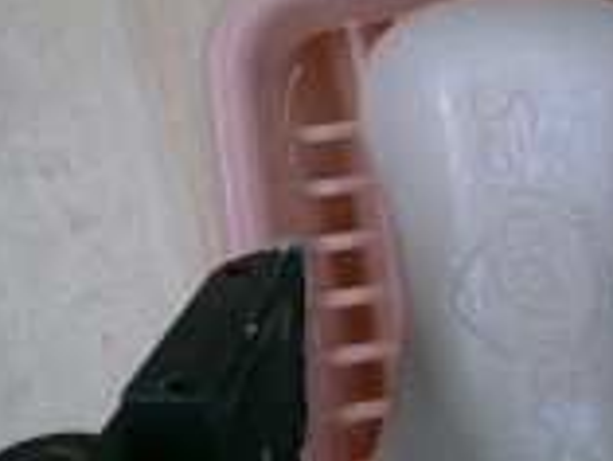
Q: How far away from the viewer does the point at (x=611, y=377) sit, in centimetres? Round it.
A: From the lens, the point at (x=611, y=377) is about 11 cm away.
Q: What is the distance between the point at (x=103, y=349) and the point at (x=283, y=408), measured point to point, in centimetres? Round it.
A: In the real scene, the point at (x=103, y=349) and the point at (x=283, y=408) are separated by 9 cm, point to point.
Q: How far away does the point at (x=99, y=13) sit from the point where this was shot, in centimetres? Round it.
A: The estimated depth of the point at (x=99, y=13) from the camera is 18 cm.
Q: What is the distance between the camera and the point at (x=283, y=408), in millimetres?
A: In this image, the depth of the point at (x=283, y=408) is roughly 89 mm.
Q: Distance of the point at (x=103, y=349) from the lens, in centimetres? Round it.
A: The z-distance from the camera to the point at (x=103, y=349) is 17 cm.
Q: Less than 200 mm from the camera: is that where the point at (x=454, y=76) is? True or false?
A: true
